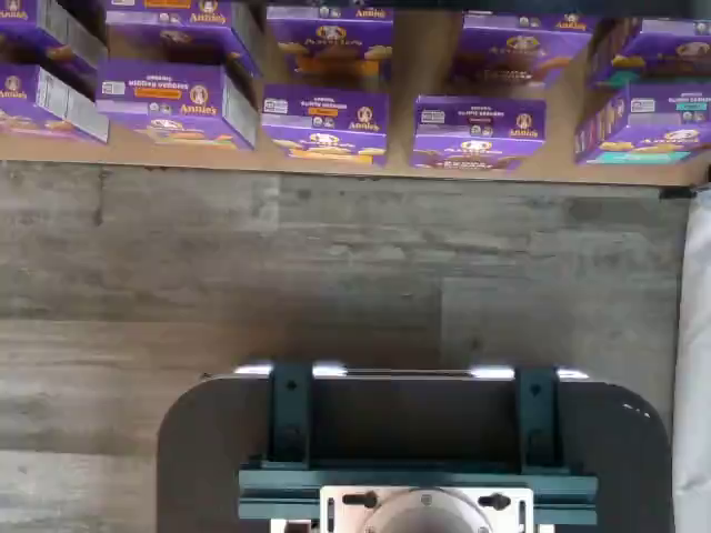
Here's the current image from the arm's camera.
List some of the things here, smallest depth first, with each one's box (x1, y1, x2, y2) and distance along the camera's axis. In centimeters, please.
- purple snack box: [575, 83, 711, 164], 72.6 cm
- purple snack box: [411, 95, 545, 170], 73.2 cm
- purple snack box: [262, 84, 388, 164], 73.3 cm
- purple snack box: [97, 60, 259, 149], 73.5 cm
- purple snack box: [0, 63, 109, 143], 73.7 cm
- purple snack box: [106, 0, 263, 77], 74.9 cm
- purple snack box: [0, 0, 108, 92], 76.3 cm
- purple snack box: [590, 18, 711, 87], 77.5 cm
- purple snack box: [453, 12, 598, 86], 77.8 cm
- purple snack box: [267, 7, 393, 78], 79.5 cm

